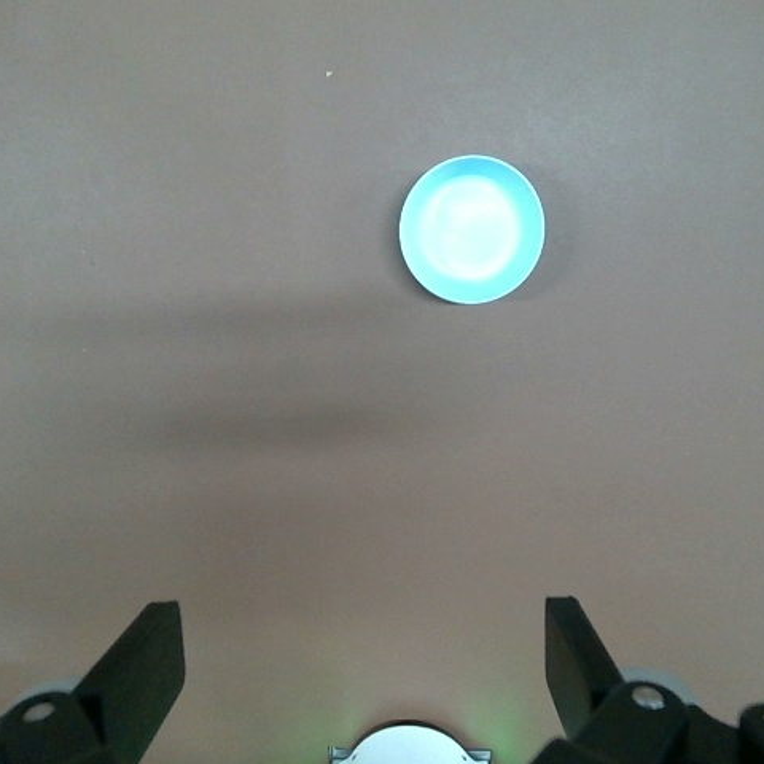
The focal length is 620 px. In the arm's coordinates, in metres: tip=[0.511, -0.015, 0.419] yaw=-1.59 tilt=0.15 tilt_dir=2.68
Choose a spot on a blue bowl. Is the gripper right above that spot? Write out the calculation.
Blue bowl: pixel (473, 226)
Going straight down, the gripper lands at: (418, 333)
Offset right in the image: about 0.049 m
Offset up in the image: about 0.095 m
Image right, in the arm's axes = (cos(yaw), sin(yaw)) = (cos(-1.59), sin(-1.59)) = (-0.019, -1.000)
Image up, in the arm's axes = (-sin(yaw), cos(yaw)) = (1.000, -0.019)
Move = offset right * image right + offset up * image up = 0.049 * (-0.019, -1.000) + 0.095 * (1.000, -0.019) = (0.094, -0.051) m
New position = tip + move = (0.511, -0.015) + (0.094, -0.051) = (0.605, -0.066) m
Length of the move = sqrt(0.094^2 + (-0.051)^2) = 0.107 m
Lined up (within 0.02 m)? 0.107 >= 0.02, so no
